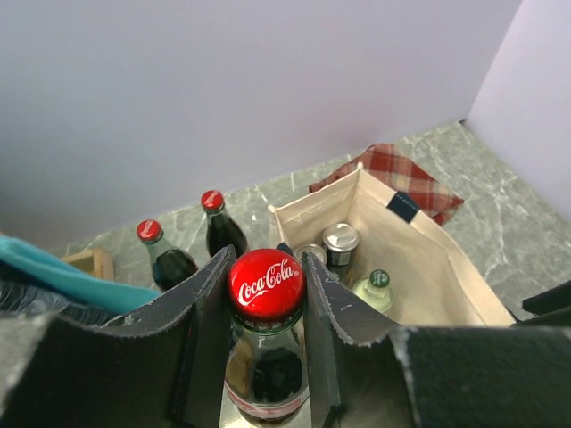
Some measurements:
- Could you estimate how far the spot at pixel (529, 284) is from the camera?
A) 346 cm B) 198 cm C) 65 cm D) 113 cm
- C
- Tell me if the spot at pixel (55, 176) is farther away than the spot at pixel (178, 13).
A) Yes B) No
- A
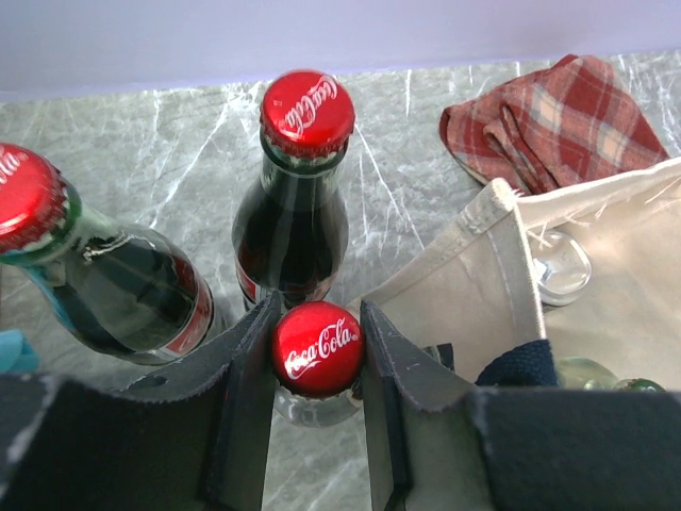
- Could you estimate how far the spot at pixel (414, 456) is from the camera?
A) 3 cm B) 7 cm C) 5 cm
- A
- Tell me if the spot at pixel (99, 297) is farther away than the spot at pixel (564, 351).
A) No B) Yes
- A
